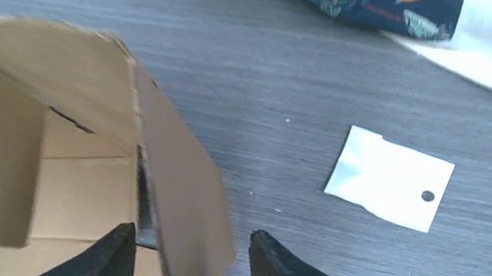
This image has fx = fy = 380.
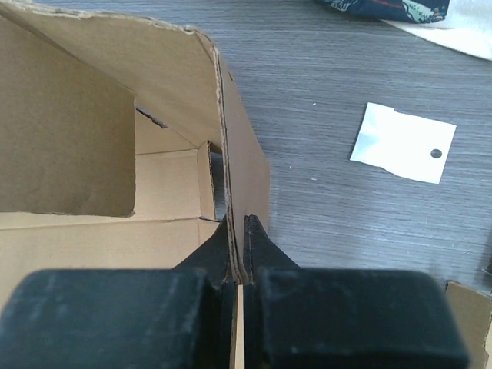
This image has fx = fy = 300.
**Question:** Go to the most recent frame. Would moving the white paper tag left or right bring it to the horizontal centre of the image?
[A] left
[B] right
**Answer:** [A]

